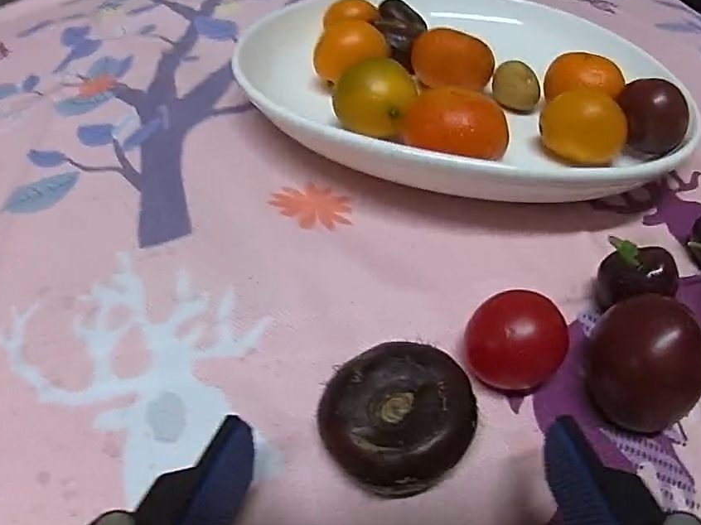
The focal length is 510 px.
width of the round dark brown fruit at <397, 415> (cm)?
around 4.1 cm
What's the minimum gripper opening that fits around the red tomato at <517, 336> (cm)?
around 2.9 cm
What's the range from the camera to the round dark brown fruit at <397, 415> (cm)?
around 12.5 cm
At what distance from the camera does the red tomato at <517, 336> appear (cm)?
around 14.0 cm
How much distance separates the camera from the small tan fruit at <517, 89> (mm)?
around 242 mm
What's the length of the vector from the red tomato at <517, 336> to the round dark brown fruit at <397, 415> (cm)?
around 4.1 cm
